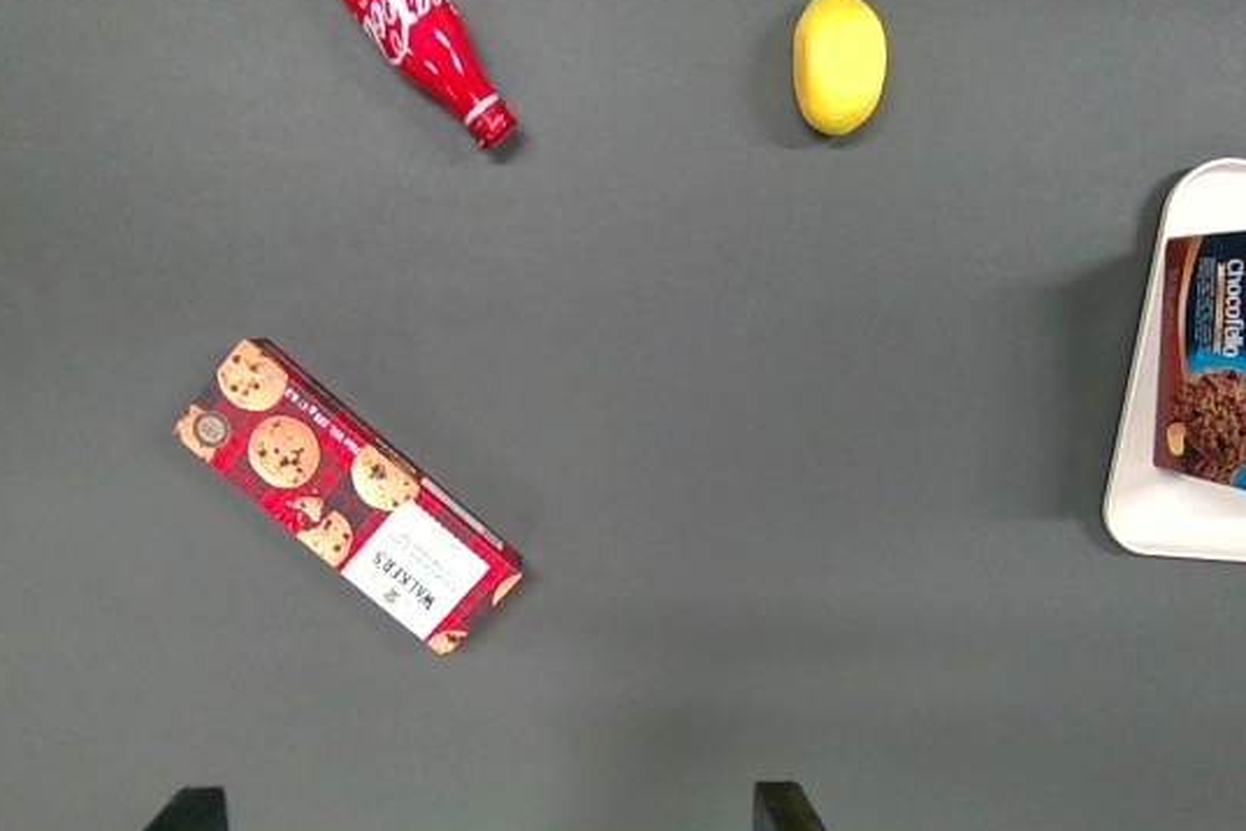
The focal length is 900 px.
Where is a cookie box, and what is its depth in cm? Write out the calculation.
Pixel: (1219, 358)
Opposite edges: (1219, 233), (1219, 481)
Span in pixels = 481 - 233 = 248 px
Physical span ~ 14.0 cm
Depth = focal length * physical span / span in pixels = 900 * 14.0 / 248 = 50.8 cm
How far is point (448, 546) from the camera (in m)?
0.582
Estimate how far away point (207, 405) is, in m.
0.559
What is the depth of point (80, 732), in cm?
66.4
